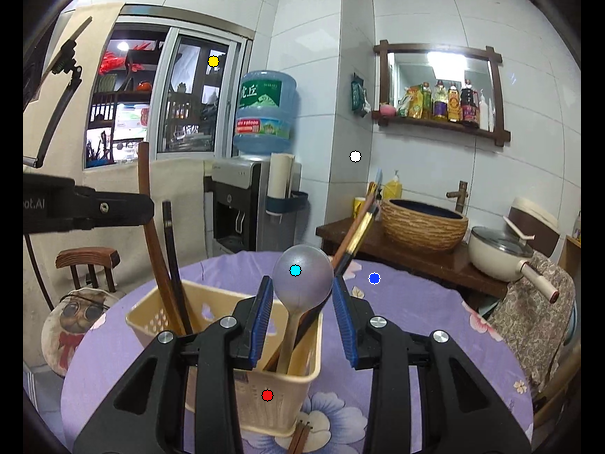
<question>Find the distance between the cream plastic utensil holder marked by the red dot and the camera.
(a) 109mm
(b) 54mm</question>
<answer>a</answer>
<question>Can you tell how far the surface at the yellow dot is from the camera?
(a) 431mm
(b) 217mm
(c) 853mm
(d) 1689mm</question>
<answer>c</answer>
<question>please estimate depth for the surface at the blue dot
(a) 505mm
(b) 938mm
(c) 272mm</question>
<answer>a</answer>
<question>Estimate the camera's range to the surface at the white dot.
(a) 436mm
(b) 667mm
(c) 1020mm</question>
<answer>c</answer>
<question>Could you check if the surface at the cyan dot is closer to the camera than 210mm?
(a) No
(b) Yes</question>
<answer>b</answer>
